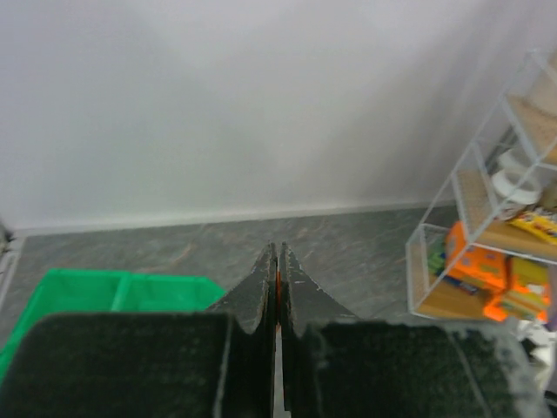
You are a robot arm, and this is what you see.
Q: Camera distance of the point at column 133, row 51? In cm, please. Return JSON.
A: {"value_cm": 54.4}
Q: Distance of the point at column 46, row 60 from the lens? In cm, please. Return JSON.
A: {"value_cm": 52.7}
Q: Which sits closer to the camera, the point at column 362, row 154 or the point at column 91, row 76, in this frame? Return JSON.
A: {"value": "point at column 91, row 76"}
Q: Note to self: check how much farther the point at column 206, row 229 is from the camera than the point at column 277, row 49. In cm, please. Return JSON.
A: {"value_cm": 21.6}
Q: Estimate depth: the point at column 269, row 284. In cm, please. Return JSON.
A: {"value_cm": 10.4}
